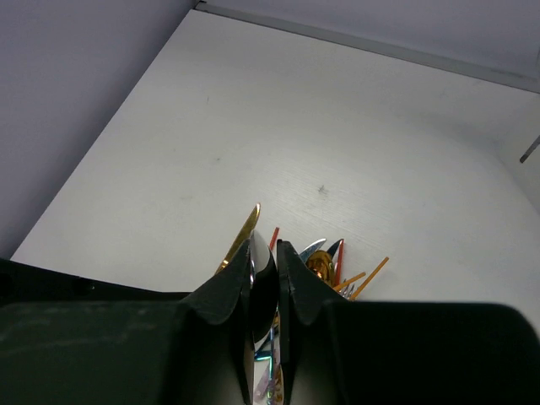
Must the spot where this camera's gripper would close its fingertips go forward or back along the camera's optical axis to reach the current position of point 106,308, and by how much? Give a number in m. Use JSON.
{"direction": "back", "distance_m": 0.115}

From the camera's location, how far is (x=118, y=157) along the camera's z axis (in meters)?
0.647

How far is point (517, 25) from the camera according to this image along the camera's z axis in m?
0.430

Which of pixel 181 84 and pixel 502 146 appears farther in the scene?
pixel 181 84

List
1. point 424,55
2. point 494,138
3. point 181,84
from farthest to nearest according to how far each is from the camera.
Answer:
point 181,84 → point 424,55 → point 494,138

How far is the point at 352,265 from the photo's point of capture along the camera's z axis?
0.449m

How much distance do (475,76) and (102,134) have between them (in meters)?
0.683

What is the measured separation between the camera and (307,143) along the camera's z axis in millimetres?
536

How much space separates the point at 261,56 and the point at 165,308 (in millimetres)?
656

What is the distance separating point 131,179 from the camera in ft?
2.029

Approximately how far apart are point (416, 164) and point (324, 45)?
28.1 cm

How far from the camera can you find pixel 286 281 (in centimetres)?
9.6

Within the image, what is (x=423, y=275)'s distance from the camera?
0.420 m

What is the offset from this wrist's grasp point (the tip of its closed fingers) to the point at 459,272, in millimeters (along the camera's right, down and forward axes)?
(239, 67, 260)

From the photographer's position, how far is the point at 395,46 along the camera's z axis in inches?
21.84

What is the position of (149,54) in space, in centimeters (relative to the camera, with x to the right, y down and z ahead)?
(-26.4, -33.1, 74.3)

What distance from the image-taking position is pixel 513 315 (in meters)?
0.032

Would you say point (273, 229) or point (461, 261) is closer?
point (461, 261)

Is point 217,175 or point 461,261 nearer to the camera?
point 461,261

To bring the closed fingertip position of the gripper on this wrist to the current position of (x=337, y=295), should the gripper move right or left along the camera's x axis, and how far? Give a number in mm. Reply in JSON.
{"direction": "right", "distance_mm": 18}

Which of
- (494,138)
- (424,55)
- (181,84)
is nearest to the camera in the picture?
(494,138)

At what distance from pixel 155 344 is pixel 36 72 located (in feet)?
2.341

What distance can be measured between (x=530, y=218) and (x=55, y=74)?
0.784 m

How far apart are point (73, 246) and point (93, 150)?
7.89 inches

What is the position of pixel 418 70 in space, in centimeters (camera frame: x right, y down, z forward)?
(23.9, -20.7, 52.2)

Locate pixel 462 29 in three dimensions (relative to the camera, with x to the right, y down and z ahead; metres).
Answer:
(0.283, -0.248, 0.474)

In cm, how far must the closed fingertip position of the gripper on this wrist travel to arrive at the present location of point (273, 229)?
35.2
